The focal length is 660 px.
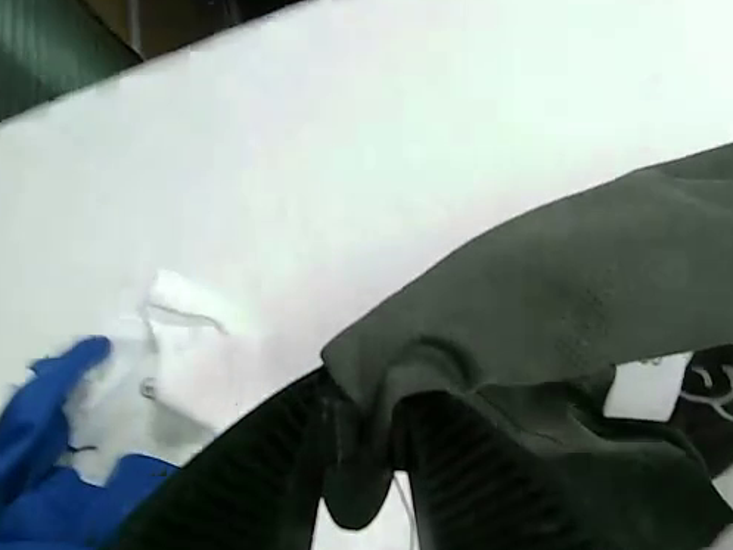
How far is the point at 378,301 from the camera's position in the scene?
391mm

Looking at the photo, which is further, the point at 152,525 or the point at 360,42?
the point at 360,42

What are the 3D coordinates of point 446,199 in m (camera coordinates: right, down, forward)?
(0.049, -0.046, 0.404)

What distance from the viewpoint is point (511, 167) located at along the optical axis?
1.309 ft

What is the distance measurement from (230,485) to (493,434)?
0.138ft

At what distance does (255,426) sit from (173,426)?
0.991 feet

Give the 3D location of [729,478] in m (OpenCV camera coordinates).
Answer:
(0.169, 0.095, 0.301)

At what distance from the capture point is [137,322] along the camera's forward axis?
435mm

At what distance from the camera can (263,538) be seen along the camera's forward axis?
0.09 meters

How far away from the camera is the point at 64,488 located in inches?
15.41

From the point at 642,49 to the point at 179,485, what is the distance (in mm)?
399

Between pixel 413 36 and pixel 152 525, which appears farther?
pixel 413 36

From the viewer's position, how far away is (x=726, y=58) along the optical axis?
38.3 cm

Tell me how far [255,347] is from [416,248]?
11.3 centimetres

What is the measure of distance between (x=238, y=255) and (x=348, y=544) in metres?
0.19

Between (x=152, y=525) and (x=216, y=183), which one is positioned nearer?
(x=152, y=525)

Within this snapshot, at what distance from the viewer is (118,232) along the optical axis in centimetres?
47.1

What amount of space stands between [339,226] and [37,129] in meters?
0.28

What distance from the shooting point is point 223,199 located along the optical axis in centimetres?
45.6

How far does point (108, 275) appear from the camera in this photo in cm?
45.9

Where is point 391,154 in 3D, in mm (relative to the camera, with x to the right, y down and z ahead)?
(16, -78, 429)
